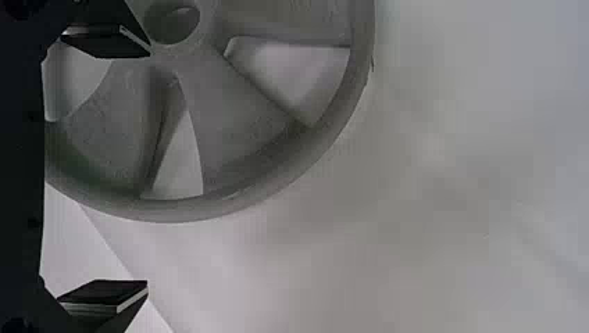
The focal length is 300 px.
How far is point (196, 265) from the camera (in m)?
0.227
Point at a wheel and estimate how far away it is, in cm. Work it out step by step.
Position in the image: (260, 143)
Edges: (75, 111), (353, 111)
Span in pixels = 353 − 75 = 278 px
True span ≈ 21.1 cm
Depth = focal length × true span / span in pixels = 300 × 21.1 / 278 = 22.8 cm
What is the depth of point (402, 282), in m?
0.213
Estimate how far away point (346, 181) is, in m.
0.228
